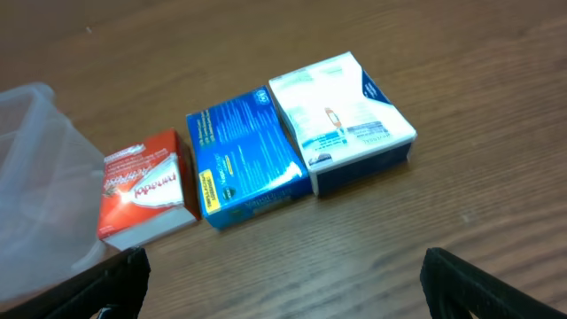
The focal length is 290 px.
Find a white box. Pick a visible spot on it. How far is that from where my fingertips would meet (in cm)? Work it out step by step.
Where the fingertips would meet: at (280, 264), depth: about 9.5 cm
White box: at (351, 131), depth: about 20.6 cm
Ahead = object depth - fingertip depth = 20.6 - 9.5 = 11.1 cm
Right of the fingertips: about 5.1 cm
Down from the fingertips: about -5.4 cm
Straight-line distance = sqrt(ahead^2 + right^2 + down^2) = sqrt(11.1^2 + 5.1^2 + (-5.4)^2) = 13.4 cm
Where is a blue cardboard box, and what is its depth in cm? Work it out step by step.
Position in the image: (252, 172)
Edge pixels: (198, 174), (286, 140)
Apparent size = sqrt((286 - 198)^2 + (174 - 140)^2) = 94 px
Actual size: about 7.4 cm
Distance from the camera = focal length * actual size / apparent size = 290 * 7.4 / 94 = 22.8 cm
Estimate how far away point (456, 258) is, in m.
0.08
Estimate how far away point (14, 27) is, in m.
0.51
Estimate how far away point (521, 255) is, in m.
0.17
